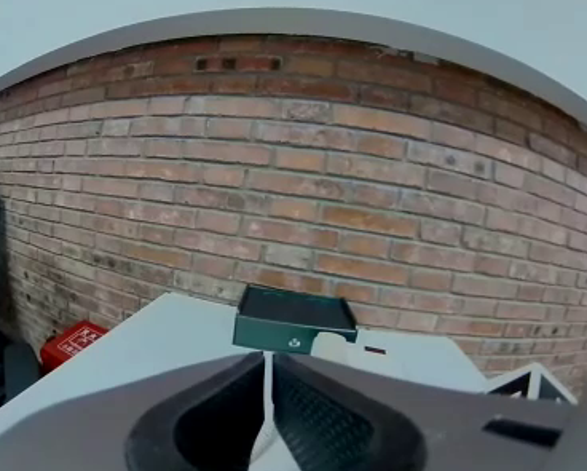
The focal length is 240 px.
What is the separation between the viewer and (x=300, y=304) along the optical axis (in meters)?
0.54

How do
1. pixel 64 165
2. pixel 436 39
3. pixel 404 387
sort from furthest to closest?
pixel 64 165 → pixel 436 39 → pixel 404 387

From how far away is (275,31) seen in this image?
1.478 ft

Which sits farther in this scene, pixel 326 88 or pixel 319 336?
pixel 326 88

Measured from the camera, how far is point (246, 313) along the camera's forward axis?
0.46 m

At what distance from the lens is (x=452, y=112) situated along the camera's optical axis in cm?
50.6

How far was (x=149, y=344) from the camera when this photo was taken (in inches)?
15.74

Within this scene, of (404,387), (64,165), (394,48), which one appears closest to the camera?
(404,387)

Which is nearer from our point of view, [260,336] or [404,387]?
[404,387]

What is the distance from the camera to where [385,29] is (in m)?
0.39

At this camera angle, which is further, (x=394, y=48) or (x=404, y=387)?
(x=394, y=48)

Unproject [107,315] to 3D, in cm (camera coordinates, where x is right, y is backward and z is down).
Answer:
(-63.3, -66.6, 28.0)

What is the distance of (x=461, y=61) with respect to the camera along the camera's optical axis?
0.43m

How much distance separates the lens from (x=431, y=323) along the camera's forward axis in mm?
591

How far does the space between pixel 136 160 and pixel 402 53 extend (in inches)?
29.79

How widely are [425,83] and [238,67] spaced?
46.2 centimetres

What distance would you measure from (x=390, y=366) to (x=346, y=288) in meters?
0.24

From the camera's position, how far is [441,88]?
49.8 centimetres

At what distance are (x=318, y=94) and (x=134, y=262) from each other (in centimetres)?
68.3

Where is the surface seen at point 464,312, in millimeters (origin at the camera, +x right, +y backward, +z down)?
(473, -581, 208)

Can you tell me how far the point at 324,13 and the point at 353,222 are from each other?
45.2cm

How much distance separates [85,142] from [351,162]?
805 millimetres

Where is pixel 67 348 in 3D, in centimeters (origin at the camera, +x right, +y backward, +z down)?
(-69.4, -52.3, 36.1)
